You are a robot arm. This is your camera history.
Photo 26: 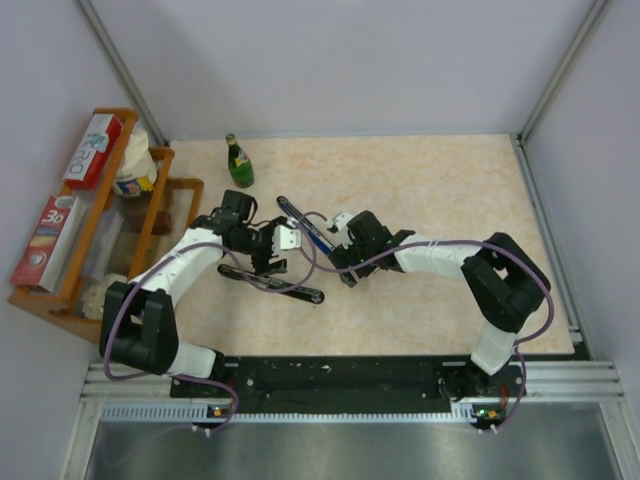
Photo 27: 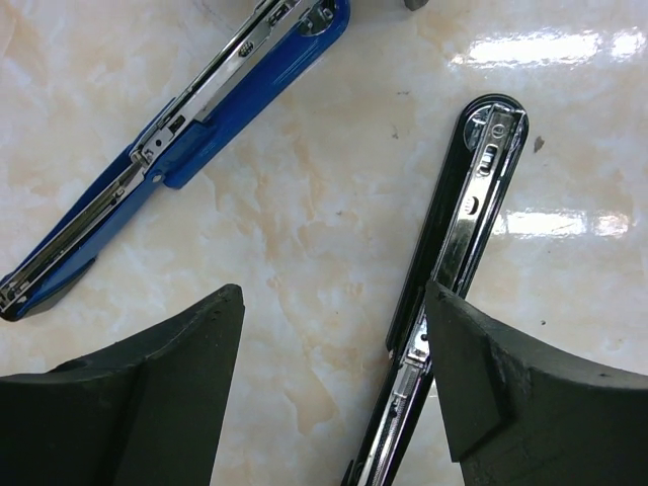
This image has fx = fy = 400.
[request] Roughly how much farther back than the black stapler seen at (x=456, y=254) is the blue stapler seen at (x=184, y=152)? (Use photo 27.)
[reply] 31mm.
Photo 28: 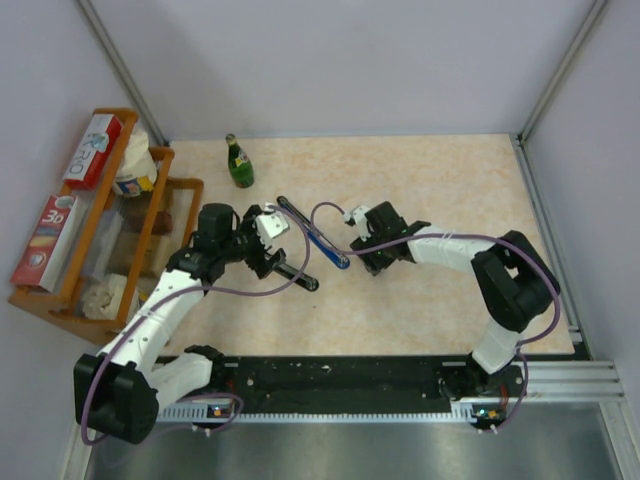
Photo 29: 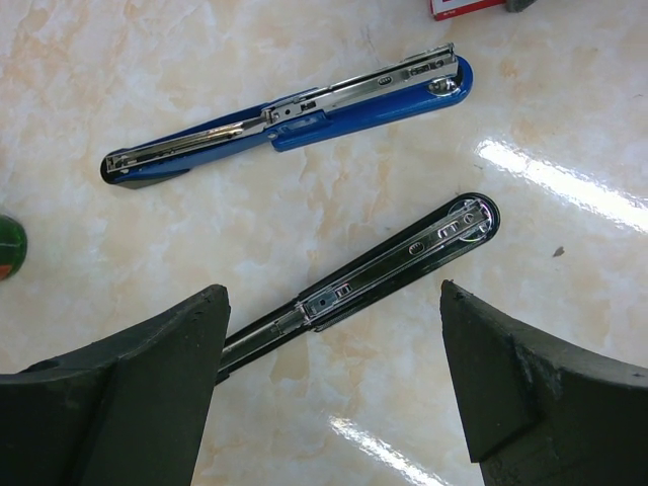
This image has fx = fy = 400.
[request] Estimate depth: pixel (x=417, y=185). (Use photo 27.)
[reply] 223mm.
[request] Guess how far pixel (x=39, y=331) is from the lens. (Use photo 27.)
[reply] 278mm.
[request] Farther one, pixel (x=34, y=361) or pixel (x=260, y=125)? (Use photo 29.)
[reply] Pixel (x=34, y=361).
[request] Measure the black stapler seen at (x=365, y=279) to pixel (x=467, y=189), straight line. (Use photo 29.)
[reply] 96mm.
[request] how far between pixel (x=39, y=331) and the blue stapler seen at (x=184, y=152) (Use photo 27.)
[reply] 175mm.
